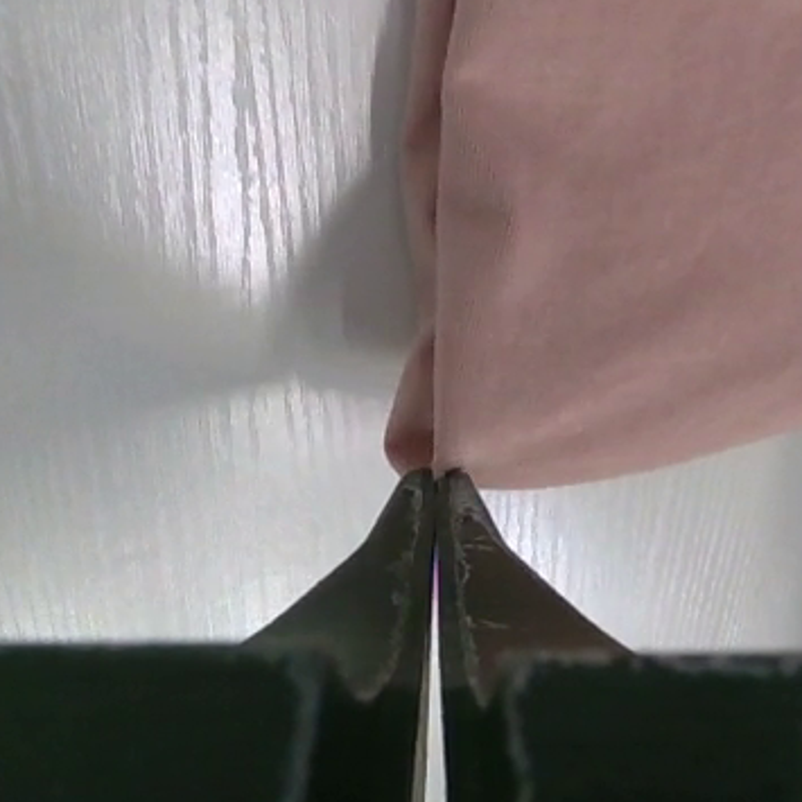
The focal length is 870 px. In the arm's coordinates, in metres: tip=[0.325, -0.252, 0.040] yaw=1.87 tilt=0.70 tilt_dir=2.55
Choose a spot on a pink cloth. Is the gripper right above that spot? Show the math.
Pink cloth: at (762, 98)
Where the gripper would land: (355, 425)
Gap right in the picture ~ 0.102 m
Gap up in the picture ~ 0.053 m
Picture right, in the arm's axes = (cos(yaw), sin(yaw)) = (cos(1.87), sin(1.87)) = (-0.295, 0.956)
Picture up, in the arm's axes = (-sin(yaw), cos(yaw)) = (-0.956, -0.295)
Move = gap right * picture right + gap up * picture up = 0.102 * (-0.295, 0.956) + 0.053 * (-0.956, -0.295) = (-0.081, 0.082) m
Target = tip + move = (0.325, -0.252) + (-0.081, 0.082) = (0.244, -0.170) m
Distance to move = sqrt((-0.081)**2 + 0.082**2) = 0.115 m
Lined up (within 0.02 m)? 0.115 >= 0.02, so no
